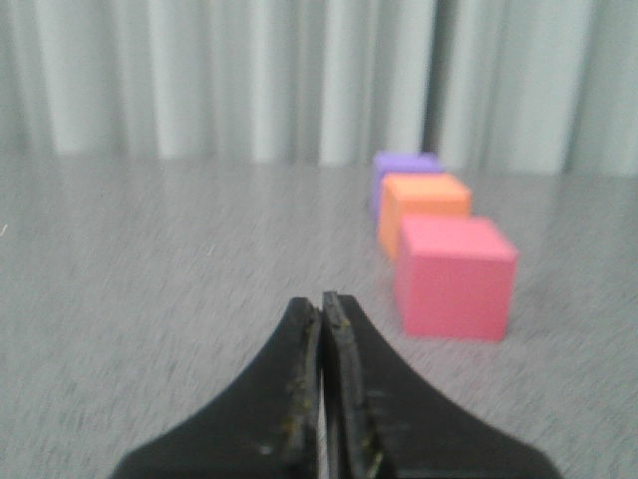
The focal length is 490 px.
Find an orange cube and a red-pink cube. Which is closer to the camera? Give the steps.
Orange cube: pixel (413, 194), depth ~ 38.7 cm
Red-pink cube: pixel (455, 273), depth ~ 28.9 cm
Compare the depths: 28.9 < 38.7
Answer: red-pink cube
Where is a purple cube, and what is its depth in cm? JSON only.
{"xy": [389, 162], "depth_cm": 49.0}
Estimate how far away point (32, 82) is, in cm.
68.0
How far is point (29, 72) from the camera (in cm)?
67.7
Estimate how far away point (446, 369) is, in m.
0.278
